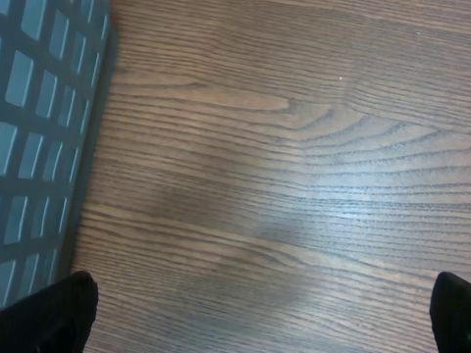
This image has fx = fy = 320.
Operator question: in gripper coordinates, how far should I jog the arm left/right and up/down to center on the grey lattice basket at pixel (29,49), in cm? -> 11.8cm left, 6.0cm up
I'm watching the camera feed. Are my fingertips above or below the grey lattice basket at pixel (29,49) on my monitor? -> Below
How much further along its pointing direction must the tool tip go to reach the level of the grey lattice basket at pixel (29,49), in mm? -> Approx. 104mm
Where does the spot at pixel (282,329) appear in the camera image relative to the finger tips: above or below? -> Below
